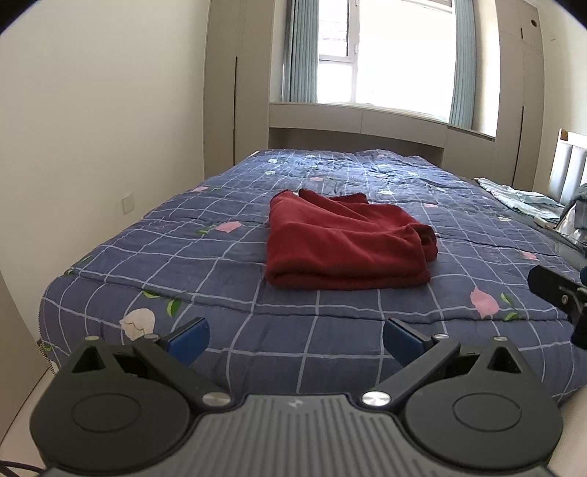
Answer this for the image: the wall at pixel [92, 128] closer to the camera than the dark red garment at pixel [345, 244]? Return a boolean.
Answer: false
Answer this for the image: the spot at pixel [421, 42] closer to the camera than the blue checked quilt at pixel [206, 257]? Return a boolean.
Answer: false
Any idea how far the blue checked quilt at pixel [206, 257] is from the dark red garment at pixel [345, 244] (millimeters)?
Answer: 183 millimeters
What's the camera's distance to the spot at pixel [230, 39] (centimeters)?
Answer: 158.2 centimeters
